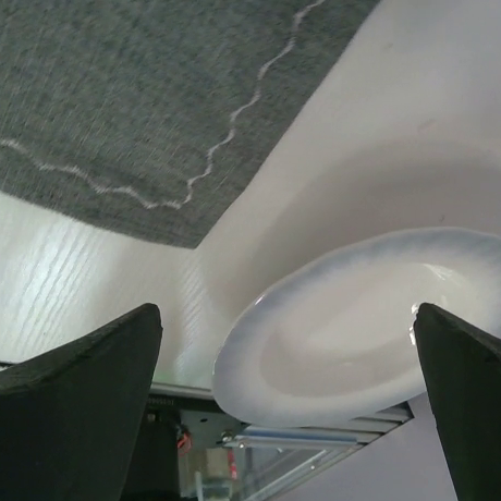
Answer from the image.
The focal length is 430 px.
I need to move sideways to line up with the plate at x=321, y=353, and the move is 24 millimetres to the right.
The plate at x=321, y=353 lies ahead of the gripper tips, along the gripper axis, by 63 millimetres.
